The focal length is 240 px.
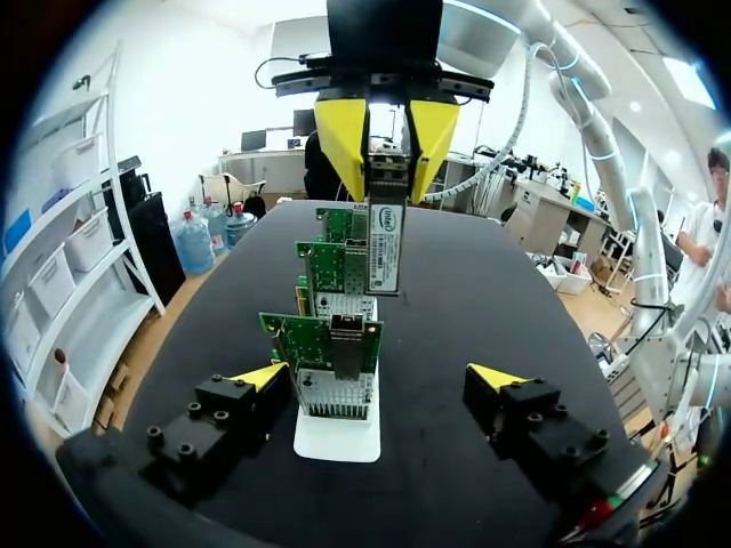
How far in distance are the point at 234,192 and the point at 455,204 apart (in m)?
2.540

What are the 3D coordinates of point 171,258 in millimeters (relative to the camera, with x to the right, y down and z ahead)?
(-1444, -145, 1230)

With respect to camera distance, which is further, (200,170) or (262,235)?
(200,170)

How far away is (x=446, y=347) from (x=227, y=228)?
5.435 feet

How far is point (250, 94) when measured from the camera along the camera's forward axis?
2090 millimetres

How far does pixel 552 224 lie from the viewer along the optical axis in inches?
63.40

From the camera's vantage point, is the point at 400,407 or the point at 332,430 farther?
the point at 400,407

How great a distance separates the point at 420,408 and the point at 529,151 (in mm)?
3364

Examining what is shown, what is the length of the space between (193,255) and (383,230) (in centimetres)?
189.4

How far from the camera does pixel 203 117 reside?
60.75 inches

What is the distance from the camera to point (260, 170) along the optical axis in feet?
8.985

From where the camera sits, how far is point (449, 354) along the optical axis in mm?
284

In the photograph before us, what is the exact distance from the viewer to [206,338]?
0.254m

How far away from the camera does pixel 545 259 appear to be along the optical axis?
5.634 ft

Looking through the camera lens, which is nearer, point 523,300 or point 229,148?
point 523,300

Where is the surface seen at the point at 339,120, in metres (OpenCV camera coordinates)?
(-0.019, -0.082, 0.104)

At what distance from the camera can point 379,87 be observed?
123mm
